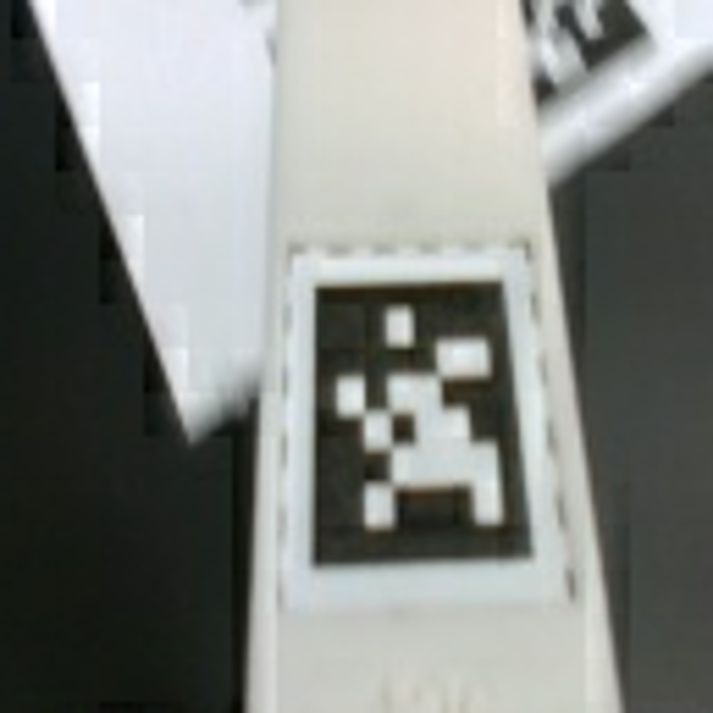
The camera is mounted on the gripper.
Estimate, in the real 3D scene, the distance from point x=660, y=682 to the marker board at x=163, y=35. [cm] 15.1 cm
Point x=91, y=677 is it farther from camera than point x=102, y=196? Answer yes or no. no
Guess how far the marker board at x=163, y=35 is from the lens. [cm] 23.0 cm
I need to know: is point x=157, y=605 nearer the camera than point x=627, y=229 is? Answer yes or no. yes
